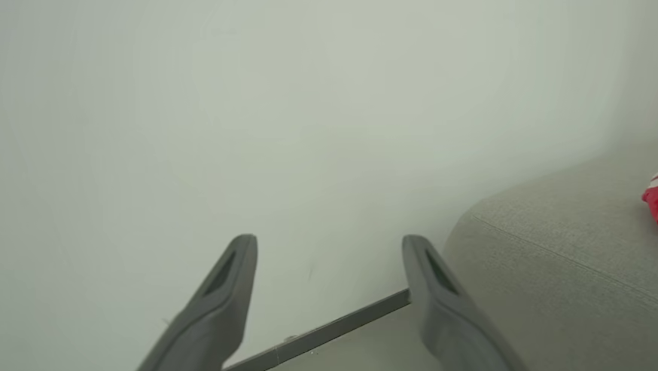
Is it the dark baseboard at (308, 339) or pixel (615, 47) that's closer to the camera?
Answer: Of the two, the dark baseboard at (308, 339) and pixel (615, 47), the one nearest the camera is the dark baseboard at (308, 339).
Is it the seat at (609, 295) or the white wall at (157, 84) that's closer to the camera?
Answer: Of the two, the seat at (609, 295) and the white wall at (157, 84), the one nearest the camera is the seat.
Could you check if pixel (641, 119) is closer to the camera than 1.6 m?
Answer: yep
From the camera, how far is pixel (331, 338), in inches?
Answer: The distance between the lens and pixel (331, 338) is 32.5 in.
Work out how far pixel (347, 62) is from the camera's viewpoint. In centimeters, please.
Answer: In camera coordinates, pixel (347, 62) has a depth of 67.9 cm.
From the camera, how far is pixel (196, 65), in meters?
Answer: Pixel (196, 65) is at a depth of 0.574 m.
